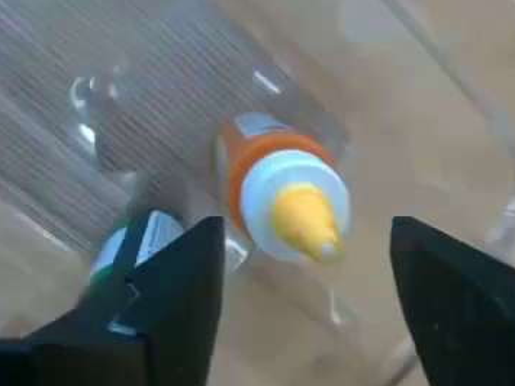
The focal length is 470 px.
Next target the bottle at (283, 187): what gripper-frame move gets the fingertips there (centimetres)? A rough figure will do.
Left: 1 centimeter, then up: 0 centimeters, then forward: 3 centimeters.
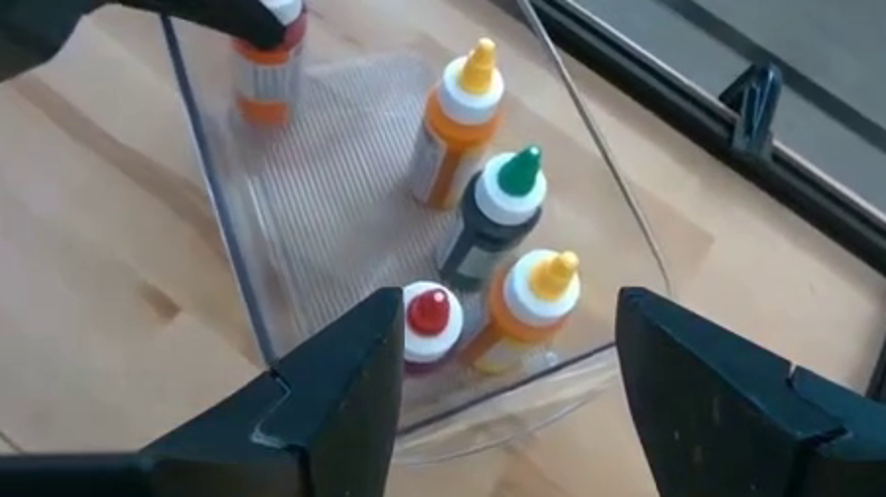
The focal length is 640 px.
Next target the bottle at (460, 109): what gripper-frame move gets the fingertips there (centimetres)? A rough figure will do.
Left: 1 centimeter, then up: 0 centimeters, then forward: 18 centimeters.
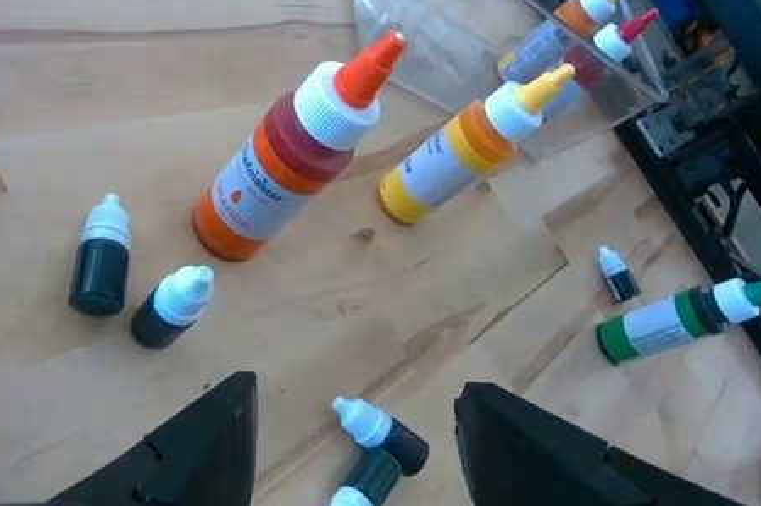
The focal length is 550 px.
Next target the orange-capped bottle at (295, 154): what gripper-frame move gets the fingertips there (centimetres)? A rough figure will do.
Left: 2 centimeters, then up: 4 centimeters, then forward: 10 centimeters.
